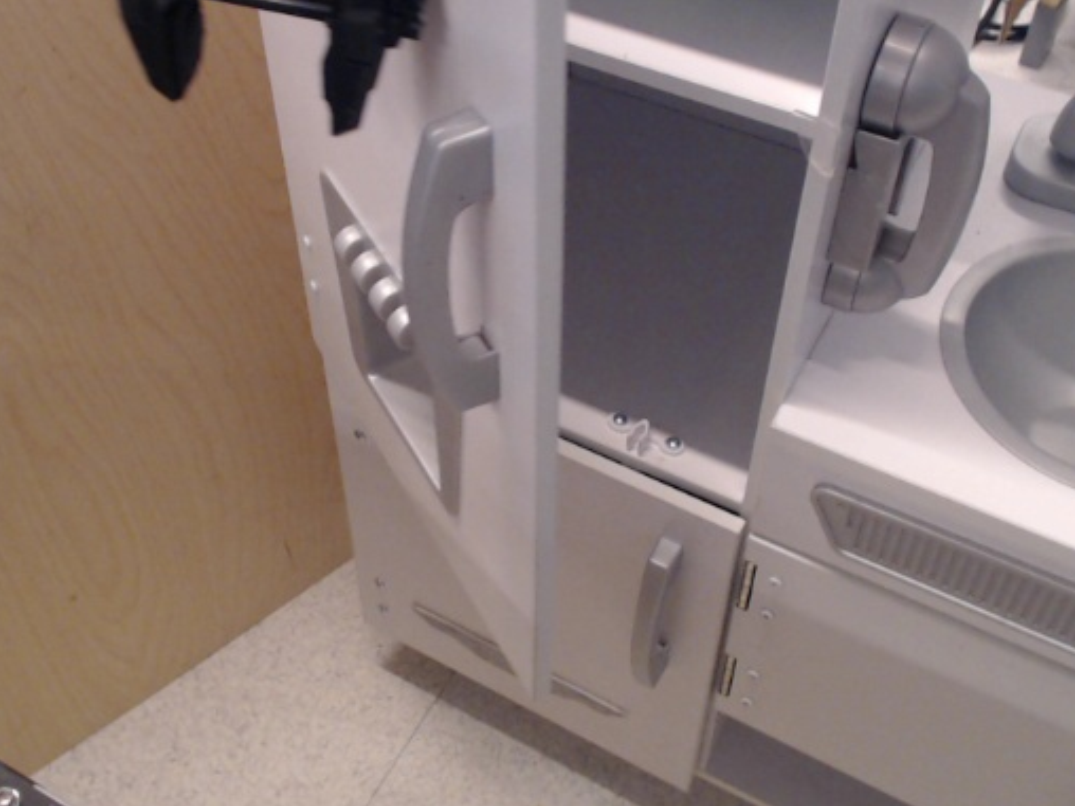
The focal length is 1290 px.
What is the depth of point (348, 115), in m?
0.402
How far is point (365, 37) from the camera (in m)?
0.375
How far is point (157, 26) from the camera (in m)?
0.388
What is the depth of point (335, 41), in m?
0.378
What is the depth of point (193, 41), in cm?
41.8
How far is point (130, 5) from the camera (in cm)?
38.4
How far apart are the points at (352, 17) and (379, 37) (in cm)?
1.2
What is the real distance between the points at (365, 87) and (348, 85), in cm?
0.5
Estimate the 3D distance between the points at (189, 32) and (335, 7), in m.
0.063
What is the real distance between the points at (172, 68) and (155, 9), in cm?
2.5
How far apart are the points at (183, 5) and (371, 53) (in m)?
0.068
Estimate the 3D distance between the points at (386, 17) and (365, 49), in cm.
1.2
